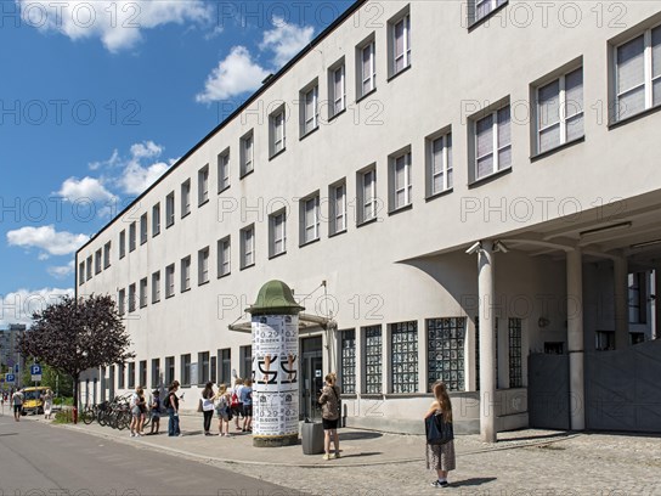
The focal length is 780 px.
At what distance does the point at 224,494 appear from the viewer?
12334 millimetres

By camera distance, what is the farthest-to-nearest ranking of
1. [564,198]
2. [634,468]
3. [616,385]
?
1. [616,385]
2. [564,198]
3. [634,468]

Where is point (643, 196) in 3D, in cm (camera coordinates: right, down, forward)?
(569, -94, 1413)

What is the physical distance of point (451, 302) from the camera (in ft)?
66.1

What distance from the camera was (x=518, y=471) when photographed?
538 inches

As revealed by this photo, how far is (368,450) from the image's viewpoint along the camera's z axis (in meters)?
17.4

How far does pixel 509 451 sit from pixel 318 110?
1377cm

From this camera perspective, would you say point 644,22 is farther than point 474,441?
No

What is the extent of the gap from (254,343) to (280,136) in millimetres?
11917

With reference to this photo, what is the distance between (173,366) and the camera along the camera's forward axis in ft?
131

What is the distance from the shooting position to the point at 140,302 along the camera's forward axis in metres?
46.7

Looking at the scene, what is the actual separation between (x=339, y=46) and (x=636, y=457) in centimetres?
1546

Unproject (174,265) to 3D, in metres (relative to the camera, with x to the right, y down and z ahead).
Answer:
(-8.12, 0.92, 40.56)

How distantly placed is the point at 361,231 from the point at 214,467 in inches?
361

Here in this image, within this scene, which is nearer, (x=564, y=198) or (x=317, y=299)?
(x=564, y=198)

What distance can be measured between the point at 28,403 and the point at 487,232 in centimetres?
4563

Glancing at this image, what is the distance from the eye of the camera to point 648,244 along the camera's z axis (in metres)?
21.0

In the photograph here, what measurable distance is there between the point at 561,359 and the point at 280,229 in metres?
12.5

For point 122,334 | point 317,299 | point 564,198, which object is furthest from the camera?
point 122,334

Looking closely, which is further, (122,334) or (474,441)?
(122,334)

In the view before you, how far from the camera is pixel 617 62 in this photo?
15.1 m

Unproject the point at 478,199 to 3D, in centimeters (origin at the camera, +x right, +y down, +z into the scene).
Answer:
(346, -112, 1821)

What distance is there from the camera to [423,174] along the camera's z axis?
20.2 m
